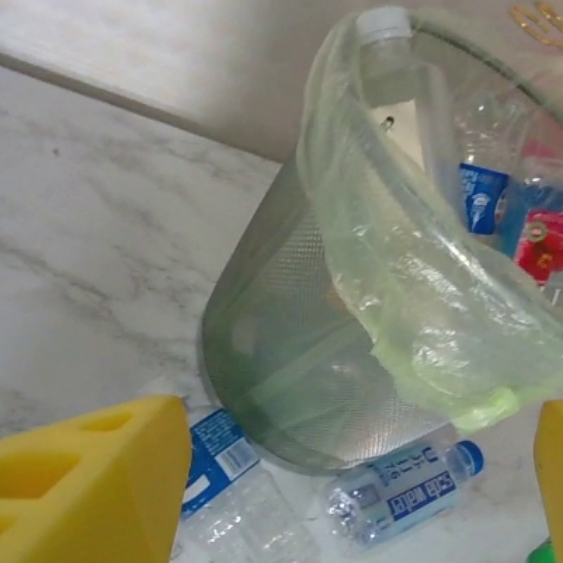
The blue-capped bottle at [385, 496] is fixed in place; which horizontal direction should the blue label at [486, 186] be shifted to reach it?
left

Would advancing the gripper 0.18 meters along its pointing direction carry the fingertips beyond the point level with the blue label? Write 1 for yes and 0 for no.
0

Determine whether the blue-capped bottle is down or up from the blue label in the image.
down

